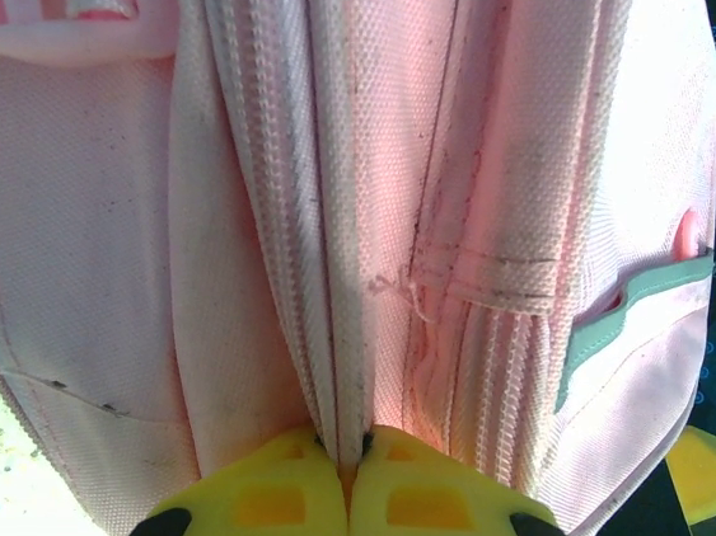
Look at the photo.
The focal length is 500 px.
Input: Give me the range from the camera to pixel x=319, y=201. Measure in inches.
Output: roughly 2.7 inches
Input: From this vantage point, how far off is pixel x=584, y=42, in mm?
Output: roughly 72 millimeters
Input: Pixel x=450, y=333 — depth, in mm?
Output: roughly 92 millimeters
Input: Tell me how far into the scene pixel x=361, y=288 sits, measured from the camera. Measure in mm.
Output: roughly 74 millimeters
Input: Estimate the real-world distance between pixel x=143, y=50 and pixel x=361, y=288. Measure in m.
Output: roughly 0.045 meters
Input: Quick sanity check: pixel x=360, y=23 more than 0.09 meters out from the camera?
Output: no
